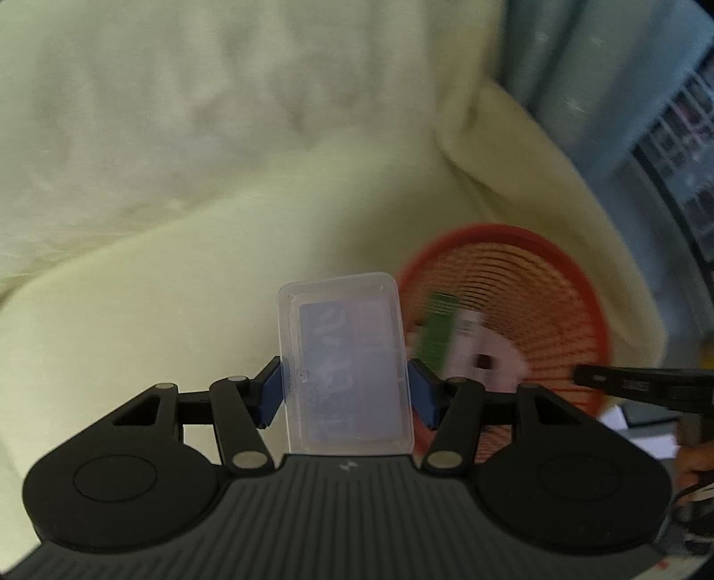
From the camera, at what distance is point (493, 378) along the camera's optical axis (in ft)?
1.142

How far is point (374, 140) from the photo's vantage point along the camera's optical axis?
0.443 m

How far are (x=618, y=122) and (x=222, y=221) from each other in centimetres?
56.9

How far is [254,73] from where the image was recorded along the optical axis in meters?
0.262

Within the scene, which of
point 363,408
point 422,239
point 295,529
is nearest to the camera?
point 295,529

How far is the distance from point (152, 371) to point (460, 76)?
54.8cm

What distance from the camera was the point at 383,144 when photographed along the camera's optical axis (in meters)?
0.453

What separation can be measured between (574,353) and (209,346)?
0.400 metres

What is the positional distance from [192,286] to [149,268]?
2.59 inches

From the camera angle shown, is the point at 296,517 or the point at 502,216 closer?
the point at 296,517

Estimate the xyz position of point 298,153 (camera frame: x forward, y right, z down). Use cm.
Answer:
(40.6, -7.5, -17.8)

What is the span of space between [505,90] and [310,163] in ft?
1.083

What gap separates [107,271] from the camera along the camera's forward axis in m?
0.349

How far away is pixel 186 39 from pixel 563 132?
0.507m

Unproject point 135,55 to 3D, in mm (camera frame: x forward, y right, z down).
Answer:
(175, -178, -188)

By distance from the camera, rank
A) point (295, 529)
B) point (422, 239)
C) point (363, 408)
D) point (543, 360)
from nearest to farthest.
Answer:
point (295, 529) < point (363, 408) < point (543, 360) < point (422, 239)

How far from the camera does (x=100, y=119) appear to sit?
0.647ft

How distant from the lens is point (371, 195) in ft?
1.512

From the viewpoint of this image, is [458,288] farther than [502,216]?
No

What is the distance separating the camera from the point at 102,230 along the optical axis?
1.046 feet

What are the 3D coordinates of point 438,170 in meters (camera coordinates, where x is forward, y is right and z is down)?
(0.497, 0.131, -0.190)

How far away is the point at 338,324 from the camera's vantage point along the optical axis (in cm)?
13.5

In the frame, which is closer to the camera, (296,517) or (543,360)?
(296,517)
